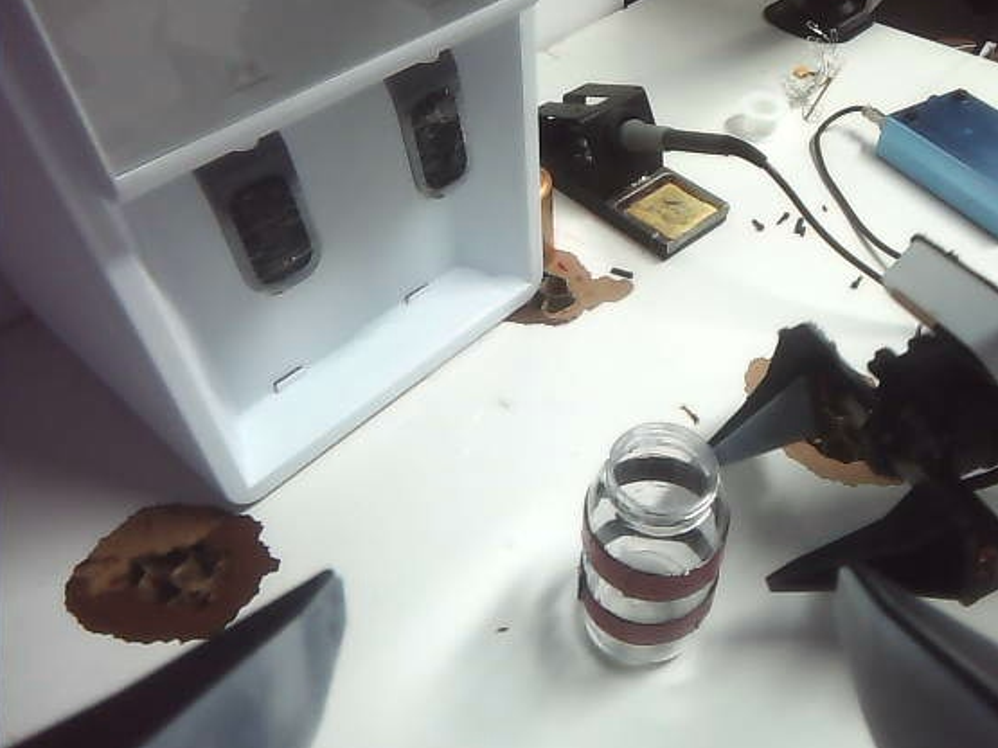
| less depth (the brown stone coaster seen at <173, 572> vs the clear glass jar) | The clear glass jar |
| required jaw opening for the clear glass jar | 5.6 cm |
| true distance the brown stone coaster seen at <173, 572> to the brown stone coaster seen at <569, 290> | 29.3 cm |
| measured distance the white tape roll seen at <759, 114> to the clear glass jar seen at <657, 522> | 48.2 cm |
